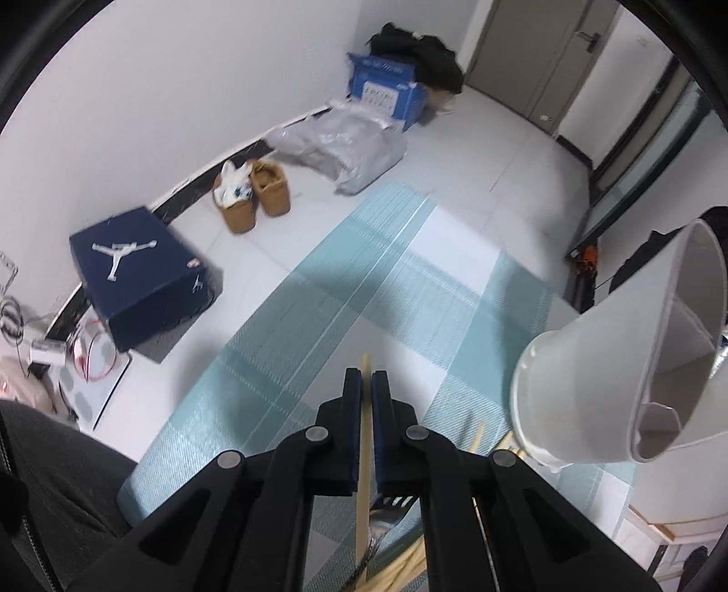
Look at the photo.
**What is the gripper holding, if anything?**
A thin wooden chopstick

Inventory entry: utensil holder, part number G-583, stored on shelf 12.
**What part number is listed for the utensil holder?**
The part number listed is G-583.

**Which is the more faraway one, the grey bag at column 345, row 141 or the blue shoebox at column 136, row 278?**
The grey bag is deeper.

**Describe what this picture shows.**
A black gripper reaches over a table with a cloth, a white holder, a fork and some thin sticks, with boxes, shoes and a plastic bag on the tiled floor beyond.

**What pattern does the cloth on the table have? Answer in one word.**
Checked

